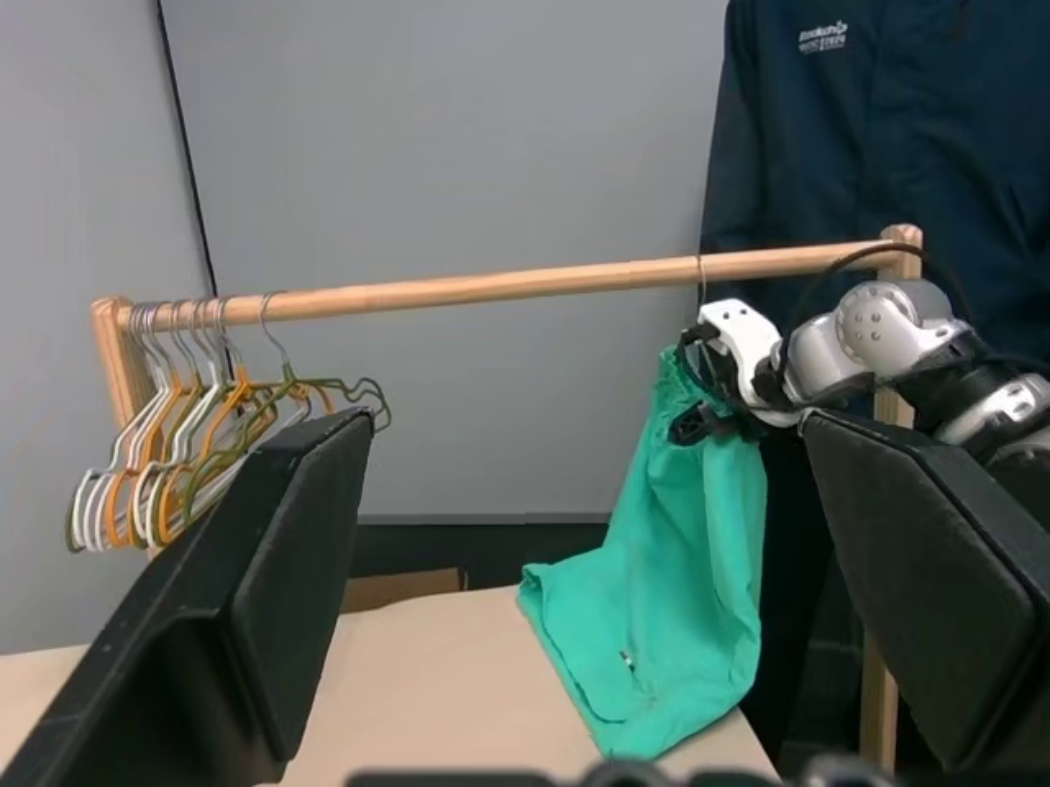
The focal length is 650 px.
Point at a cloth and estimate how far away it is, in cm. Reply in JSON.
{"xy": [643, 622], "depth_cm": 56.3}
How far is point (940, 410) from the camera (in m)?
0.363
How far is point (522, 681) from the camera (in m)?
0.527
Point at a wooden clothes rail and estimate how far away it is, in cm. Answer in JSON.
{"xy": [122, 356], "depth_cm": 61.0}
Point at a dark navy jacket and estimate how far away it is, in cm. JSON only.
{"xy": [873, 113], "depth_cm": 69.0}
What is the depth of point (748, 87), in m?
0.756
